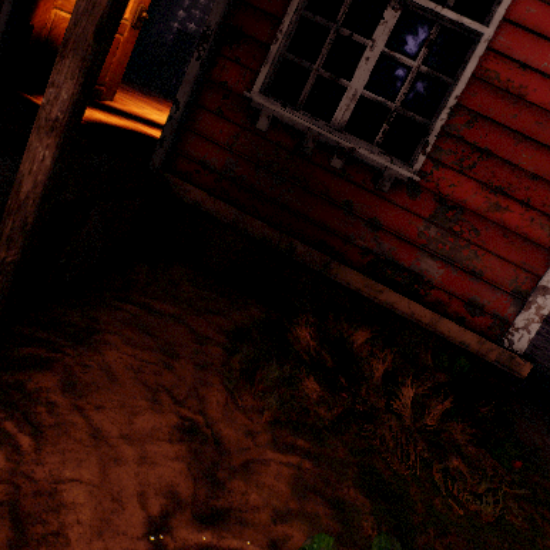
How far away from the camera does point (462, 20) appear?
2.90 meters

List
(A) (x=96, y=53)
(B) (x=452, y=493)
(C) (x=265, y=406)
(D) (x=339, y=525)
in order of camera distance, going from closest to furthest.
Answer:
(A) (x=96, y=53) → (D) (x=339, y=525) → (C) (x=265, y=406) → (B) (x=452, y=493)

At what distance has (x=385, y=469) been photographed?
9.30 feet

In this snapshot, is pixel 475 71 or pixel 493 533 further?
pixel 475 71

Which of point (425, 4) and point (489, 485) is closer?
point (425, 4)

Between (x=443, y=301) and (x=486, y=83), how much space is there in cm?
166

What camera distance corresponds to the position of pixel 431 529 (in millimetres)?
2557

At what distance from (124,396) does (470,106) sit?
2897mm

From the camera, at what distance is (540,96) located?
297 centimetres

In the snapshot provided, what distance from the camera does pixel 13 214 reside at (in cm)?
201

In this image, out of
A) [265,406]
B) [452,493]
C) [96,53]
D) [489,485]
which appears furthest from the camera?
[489,485]

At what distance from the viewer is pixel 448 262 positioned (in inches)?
136

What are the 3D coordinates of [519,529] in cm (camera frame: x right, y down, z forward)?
(146, 147, 287)

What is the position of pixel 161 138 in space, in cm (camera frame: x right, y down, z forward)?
(-89, -111, 357)

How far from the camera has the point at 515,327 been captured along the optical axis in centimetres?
346

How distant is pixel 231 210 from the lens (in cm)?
362

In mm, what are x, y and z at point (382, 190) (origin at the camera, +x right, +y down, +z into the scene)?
(829, -664, 3379)

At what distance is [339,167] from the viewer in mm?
3402

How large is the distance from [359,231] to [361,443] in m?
1.50

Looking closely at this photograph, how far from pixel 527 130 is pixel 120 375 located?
308 cm

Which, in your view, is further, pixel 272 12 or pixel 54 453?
pixel 272 12

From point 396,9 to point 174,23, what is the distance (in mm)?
9742

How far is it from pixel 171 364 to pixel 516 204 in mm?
2629
